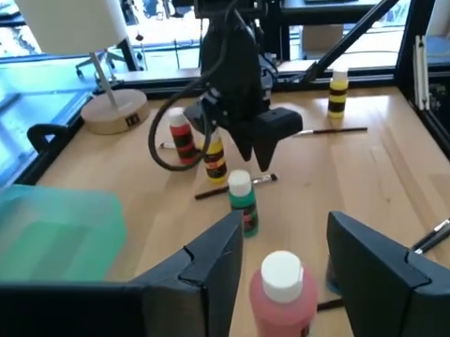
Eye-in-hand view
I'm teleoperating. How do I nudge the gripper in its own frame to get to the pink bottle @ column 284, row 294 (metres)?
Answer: Shift 0.007 metres to the right, 0.084 metres down and 0.058 metres forward.
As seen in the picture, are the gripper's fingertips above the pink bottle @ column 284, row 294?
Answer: Yes.
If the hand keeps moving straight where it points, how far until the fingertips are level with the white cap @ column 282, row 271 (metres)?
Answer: About 0.066 metres along the axis.
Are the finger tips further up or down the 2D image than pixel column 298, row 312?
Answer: In the 2D image, the finger tips appear further up.
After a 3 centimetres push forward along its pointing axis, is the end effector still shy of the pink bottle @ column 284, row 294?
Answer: Yes.
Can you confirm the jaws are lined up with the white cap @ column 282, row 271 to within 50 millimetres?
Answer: No.
